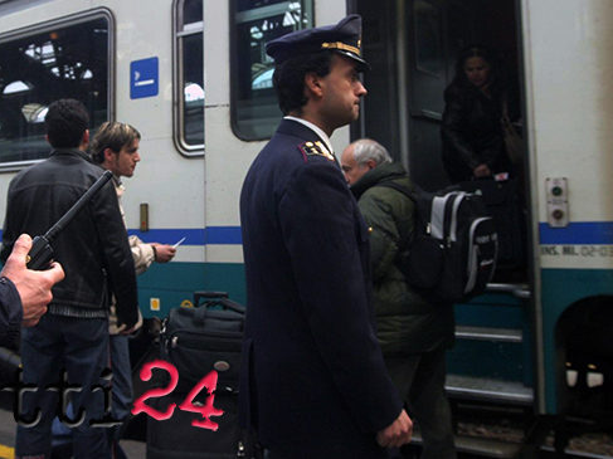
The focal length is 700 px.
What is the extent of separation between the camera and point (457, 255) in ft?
9.53

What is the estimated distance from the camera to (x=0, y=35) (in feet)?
15.8

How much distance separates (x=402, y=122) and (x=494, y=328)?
145 centimetres

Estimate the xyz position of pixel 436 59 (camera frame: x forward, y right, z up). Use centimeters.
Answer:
(481, 88, 116)

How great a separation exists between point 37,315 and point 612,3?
277 centimetres

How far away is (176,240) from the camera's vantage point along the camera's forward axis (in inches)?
155

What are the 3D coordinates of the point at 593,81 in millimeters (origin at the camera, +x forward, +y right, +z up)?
(3034, 1220, 632)

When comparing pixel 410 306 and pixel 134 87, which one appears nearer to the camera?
pixel 410 306

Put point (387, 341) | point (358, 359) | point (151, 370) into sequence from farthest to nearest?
point (151, 370)
point (387, 341)
point (358, 359)

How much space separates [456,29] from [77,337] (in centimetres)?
346

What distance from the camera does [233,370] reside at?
3.00m

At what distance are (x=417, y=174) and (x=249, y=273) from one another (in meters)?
2.87

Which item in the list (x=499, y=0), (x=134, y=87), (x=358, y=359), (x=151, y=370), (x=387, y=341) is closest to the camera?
(x=358, y=359)

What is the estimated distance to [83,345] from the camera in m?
2.96

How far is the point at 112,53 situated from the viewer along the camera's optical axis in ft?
13.8

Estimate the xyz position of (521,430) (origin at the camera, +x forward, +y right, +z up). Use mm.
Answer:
(4308, 1305, -1223)

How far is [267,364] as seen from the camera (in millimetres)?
1761

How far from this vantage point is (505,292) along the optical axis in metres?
3.45

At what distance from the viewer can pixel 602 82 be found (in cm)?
302

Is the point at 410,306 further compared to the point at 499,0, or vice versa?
the point at 499,0

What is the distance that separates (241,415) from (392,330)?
1051 mm

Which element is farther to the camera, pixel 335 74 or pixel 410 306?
pixel 410 306
